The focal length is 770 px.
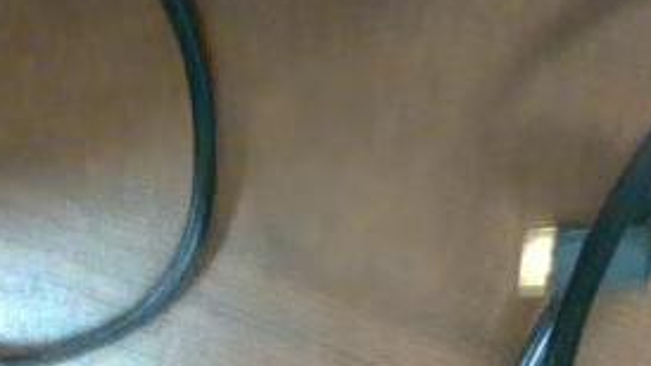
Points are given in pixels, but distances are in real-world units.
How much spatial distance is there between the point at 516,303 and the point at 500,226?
0.062 ft

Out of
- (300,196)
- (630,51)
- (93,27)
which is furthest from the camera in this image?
(93,27)

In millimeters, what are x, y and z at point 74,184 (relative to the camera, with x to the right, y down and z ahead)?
(-73, 1, 231)

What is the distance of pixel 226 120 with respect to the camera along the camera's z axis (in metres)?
0.21

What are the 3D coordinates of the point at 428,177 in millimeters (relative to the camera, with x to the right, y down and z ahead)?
(26, -1, 192)

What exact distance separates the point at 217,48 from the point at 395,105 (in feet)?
0.17

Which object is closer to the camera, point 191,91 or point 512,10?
point 512,10

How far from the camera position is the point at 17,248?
0.784 feet

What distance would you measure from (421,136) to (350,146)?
1.9cm

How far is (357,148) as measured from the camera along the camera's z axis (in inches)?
7.83

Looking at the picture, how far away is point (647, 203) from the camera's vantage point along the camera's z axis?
173 millimetres

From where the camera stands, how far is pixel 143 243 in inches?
8.76

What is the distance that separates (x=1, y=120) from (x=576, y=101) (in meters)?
0.17

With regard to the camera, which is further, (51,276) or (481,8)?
(51,276)

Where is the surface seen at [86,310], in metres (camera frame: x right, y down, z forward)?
(-0.071, 0.038, 0.230)

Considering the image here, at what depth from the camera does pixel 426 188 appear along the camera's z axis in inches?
7.58

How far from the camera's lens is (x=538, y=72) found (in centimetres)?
18.2

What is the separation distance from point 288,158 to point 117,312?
0.232 feet

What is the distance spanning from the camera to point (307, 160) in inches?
8.03

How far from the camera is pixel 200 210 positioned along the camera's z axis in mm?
214

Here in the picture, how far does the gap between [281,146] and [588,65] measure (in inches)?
3.12

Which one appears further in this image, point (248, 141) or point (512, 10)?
point (248, 141)

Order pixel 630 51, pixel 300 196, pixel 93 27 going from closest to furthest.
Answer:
pixel 630 51 → pixel 300 196 → pixel 93 27
